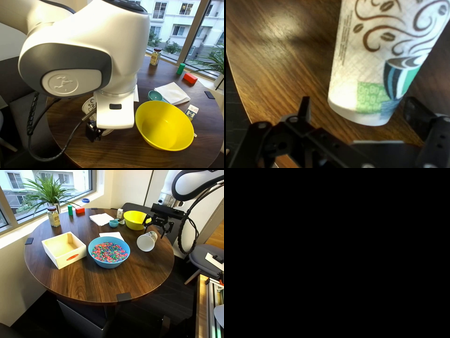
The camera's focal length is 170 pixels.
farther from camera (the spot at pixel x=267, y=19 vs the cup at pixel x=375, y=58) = The spot at pixel x=267, y=19
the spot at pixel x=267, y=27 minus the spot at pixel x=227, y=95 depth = -111.3 centimetres
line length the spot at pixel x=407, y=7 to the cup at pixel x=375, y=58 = 3.5 centimetres
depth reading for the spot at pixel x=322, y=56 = 18.6 centimetres
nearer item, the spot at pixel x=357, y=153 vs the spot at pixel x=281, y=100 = The spot at pixel x=357, y=153
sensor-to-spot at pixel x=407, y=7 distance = 10.3 centimetres
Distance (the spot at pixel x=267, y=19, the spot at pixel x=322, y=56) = 6.6 centimetres
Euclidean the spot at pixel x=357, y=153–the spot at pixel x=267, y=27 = 15.1 centimetres
